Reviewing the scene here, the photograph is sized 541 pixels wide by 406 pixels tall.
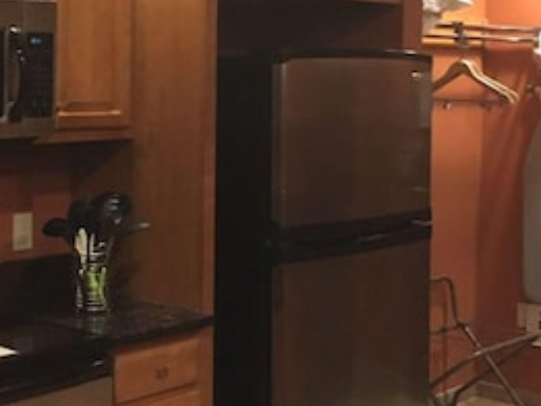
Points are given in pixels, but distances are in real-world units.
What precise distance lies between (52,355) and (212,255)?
2.07 feet

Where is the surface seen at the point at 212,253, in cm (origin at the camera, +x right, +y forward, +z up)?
(-17, 322, -15)

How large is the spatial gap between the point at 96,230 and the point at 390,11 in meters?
1.37

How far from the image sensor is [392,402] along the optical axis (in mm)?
3655

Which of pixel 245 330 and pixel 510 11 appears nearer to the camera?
pixel 245 330

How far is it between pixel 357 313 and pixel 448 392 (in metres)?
1.85

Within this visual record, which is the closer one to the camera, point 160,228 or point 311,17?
point 160,228

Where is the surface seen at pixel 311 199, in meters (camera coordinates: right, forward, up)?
(0.12, 3.28, 0.01)

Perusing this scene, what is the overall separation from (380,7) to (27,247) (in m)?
1.46

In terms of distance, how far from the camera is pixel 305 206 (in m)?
3.26

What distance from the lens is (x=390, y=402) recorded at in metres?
3.65

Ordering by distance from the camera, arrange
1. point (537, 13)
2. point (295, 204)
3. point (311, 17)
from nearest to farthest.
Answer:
point (295, 204) → point (311, 17) → point (537, 13)

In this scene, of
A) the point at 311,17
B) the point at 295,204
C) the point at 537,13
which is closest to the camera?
the point at 295,204

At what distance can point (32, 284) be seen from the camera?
11.1 ft

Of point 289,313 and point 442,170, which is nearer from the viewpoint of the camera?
point 289,313

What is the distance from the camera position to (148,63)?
3.27 metres

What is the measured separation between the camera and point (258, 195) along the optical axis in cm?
323

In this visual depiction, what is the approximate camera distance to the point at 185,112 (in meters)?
3.19

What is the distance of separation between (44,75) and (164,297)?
778mm

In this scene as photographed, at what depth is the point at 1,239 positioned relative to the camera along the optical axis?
131 inches

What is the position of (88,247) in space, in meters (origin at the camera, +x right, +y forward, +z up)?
(-0.51, 3.13, -0.12)

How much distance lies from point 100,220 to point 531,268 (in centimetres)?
246

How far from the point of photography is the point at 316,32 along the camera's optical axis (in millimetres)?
4028
